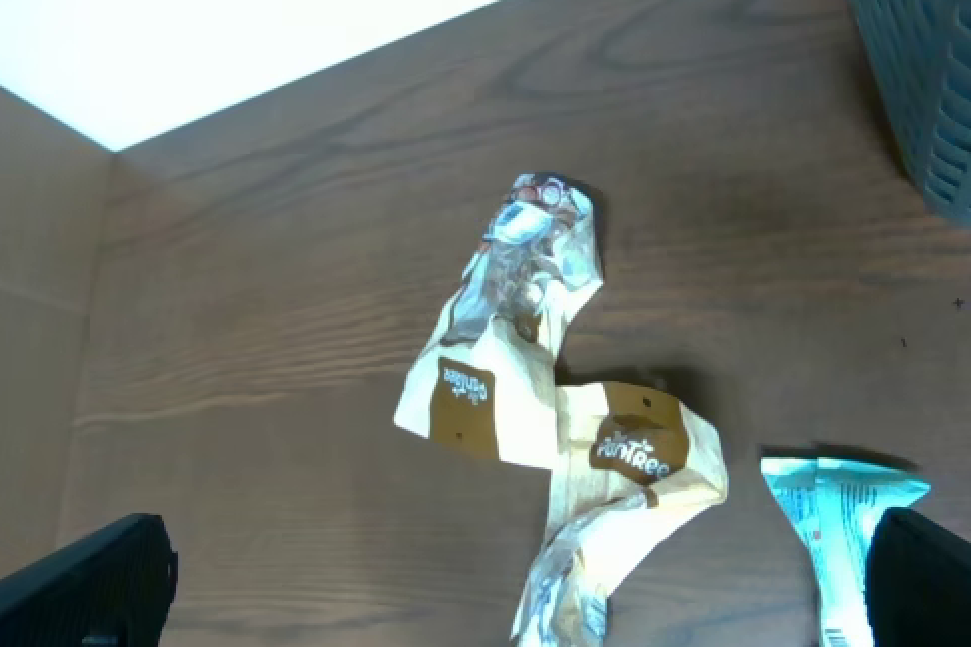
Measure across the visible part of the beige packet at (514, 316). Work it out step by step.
Real size ≈ 21.8 cm
Edges: (469, 452), (561, 178)
Size in pixels = √((561 − 469)² + (452 − 178)²) = 289 px
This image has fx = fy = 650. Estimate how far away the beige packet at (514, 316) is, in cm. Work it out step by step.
Distance from the camera = focal length × real size / size in pixels = 650 × 21.8 / 289 = 49.0 cm
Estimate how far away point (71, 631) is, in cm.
7.5
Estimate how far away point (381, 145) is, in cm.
62.5
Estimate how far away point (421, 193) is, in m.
0.588
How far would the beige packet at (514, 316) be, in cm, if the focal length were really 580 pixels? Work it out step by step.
Distance from the camera = focal length × real size / size in pixels = 580 × 21.8 / 289 = 43.8 cm
